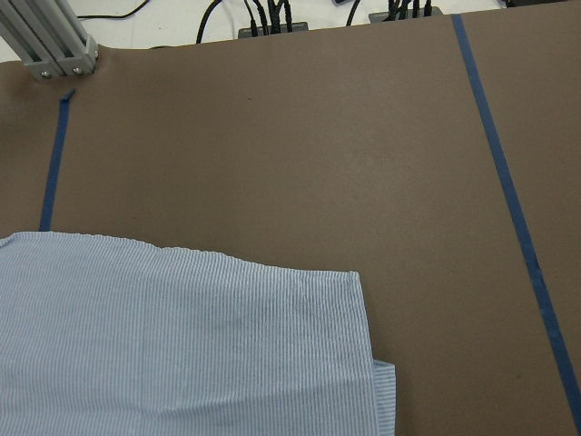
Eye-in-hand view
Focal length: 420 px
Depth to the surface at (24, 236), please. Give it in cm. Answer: 35.4 cm, roughly.
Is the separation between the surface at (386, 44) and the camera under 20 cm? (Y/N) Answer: N
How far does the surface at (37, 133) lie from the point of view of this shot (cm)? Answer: It's roughly 40.6 cm from the lens.
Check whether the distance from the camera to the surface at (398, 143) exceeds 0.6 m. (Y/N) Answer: N
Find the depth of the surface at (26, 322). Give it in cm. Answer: It's roughly 32.5 cm from the lens.
